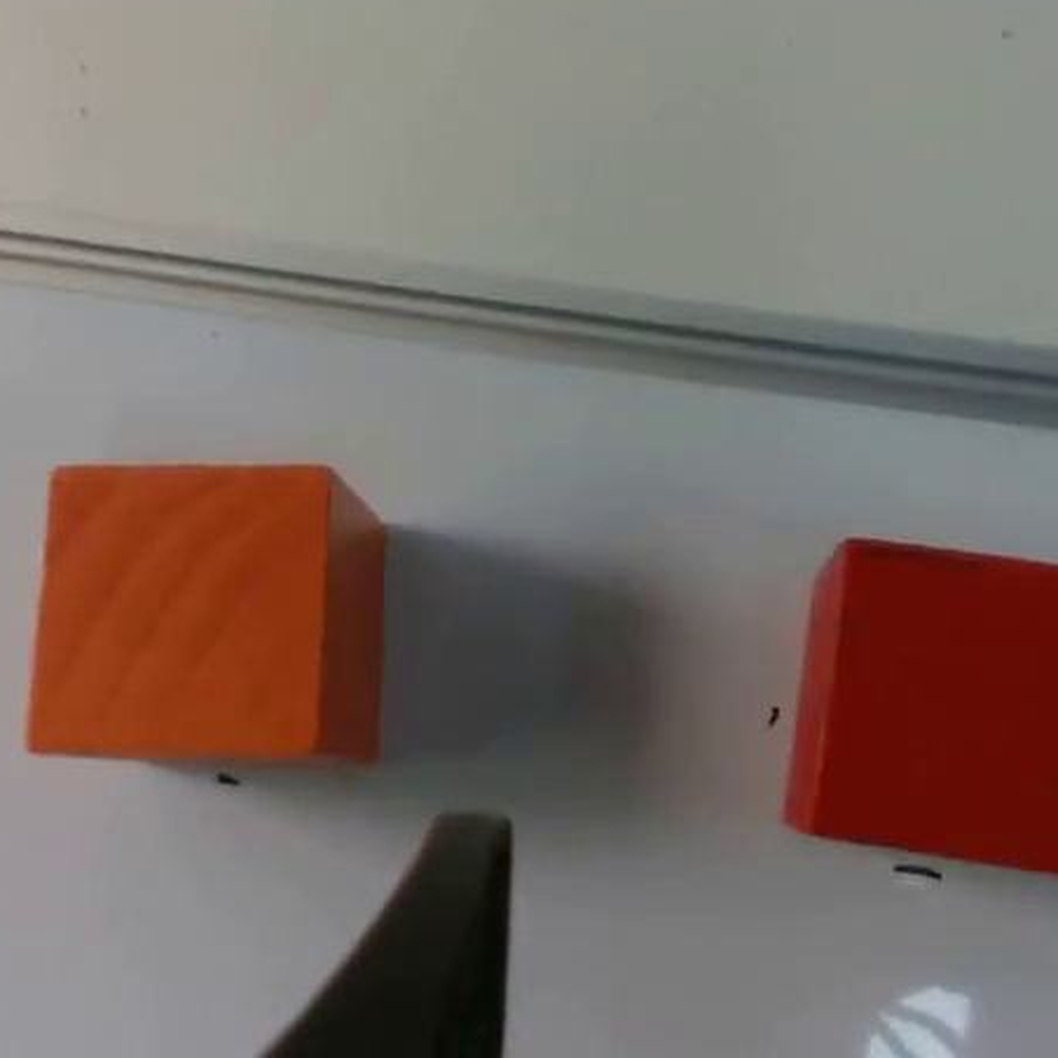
Please work out how wide the orange cube at (209,614) is.
a) 1.4cm
b) 6.5cm
c) 3.0cm
b
If you measured straight from the red cube at (970,710) to the orange cube at (209,614) with a ruler, what would you get?
a) 6.1cm
b) 26.6cm
c) 12.8cm
c
